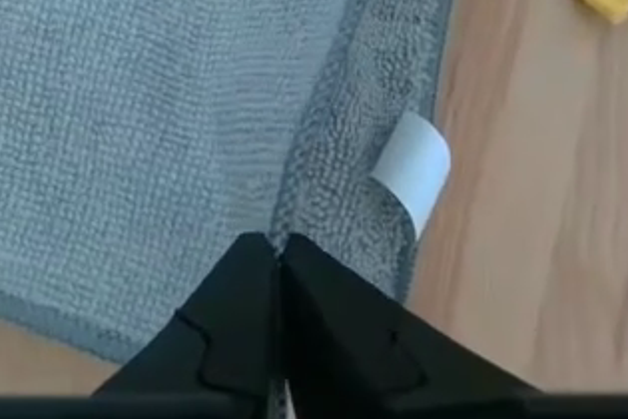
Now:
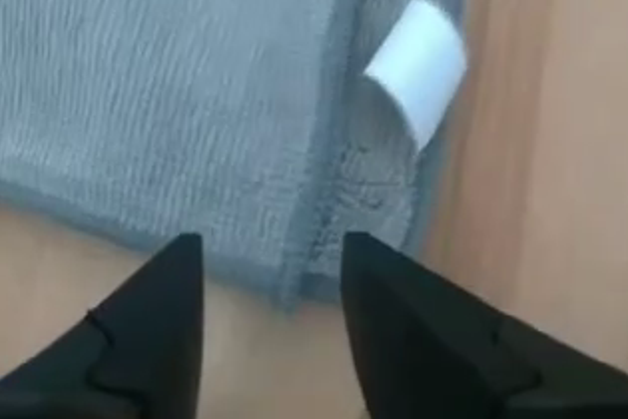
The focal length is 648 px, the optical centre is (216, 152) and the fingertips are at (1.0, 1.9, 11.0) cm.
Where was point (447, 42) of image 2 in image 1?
[437, 145]
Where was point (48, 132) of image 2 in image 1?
[41, 237]
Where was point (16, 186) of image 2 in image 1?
out of view
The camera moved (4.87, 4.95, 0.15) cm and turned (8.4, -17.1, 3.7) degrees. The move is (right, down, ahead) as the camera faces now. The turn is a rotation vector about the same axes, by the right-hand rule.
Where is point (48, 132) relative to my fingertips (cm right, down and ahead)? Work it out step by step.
Match in image 1: (41, 237)
Lens distortion: small
Without the rotation = (41, 237) rotated by (-8.4, 17.1, -3.7) degrees = (245, 337)
Parallax in y = 337 − 132 = 205 px
Pixels from centre = 337 − 152 = 185 px
Depth = (focal length × move down − pixels from centre × move ahead) / parallax = (648 × 4.95 − 185 × 0.15) / 205 = (3207.6 − 27.75) / 205 = 3179.85 / 205 = 15.5 cm
Right of the camera = (x − centre x) × depth / focal length = (48 − 216) × 15.5 / 648 = -4.0 cm
Down from the camera = (y − centre y) × depth / focal length = (132 − 152) × 15.5 / 648 = -0.5 cm
From the fingertips = (right, down, depth) − fingertips = (-4.0, -0.5, 15.5) − (1.0, 1.9, 11.0) = (-5.0, -2.4, 4.5) cm
If I closed now, would that point be between the fingertips? no
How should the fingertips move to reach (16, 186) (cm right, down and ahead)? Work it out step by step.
Match in image 1: out of view, so can't triangulate
Estimated depth ≈ 15.1 cm
Right of the camera = (x − centre x) × depth / focal length = (16 − 216) × 15.1 / 648 = -4.7 cm
Down from the camera = (y − centre y) × depth / focal length = (186 − 152) × 15.1 / 648 = 0.8 cm
From the fingertips = (right, down, depth) − fingertips = (-4.7, 0.8, 15.1) − (1.0, 1.9, 11.0) = (-5.7, -1.1, 4.1) cm
If I closed now, would that point be between the fingertips? no
